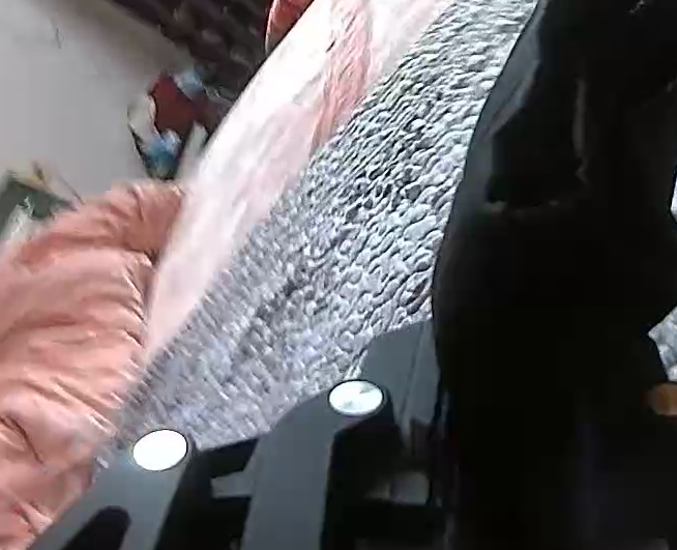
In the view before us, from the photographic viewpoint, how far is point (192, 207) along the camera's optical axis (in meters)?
1.850

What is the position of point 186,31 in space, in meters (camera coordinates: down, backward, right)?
(-1.317, -3.396, -0.925)

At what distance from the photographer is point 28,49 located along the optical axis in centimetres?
279.4

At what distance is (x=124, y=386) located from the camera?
4.338 feet

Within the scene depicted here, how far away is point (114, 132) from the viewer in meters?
2.929

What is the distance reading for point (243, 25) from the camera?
11.007 ft

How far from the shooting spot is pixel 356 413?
0.089 m

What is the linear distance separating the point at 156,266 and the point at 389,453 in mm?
1718

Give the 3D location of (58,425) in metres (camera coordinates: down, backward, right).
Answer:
(0.323, -1.173, -0.574)

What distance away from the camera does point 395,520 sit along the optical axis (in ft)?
0.258

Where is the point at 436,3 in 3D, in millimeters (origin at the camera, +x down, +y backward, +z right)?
(-390, -850, 133)

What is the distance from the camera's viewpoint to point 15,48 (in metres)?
2.734

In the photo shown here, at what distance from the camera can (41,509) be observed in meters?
1.064
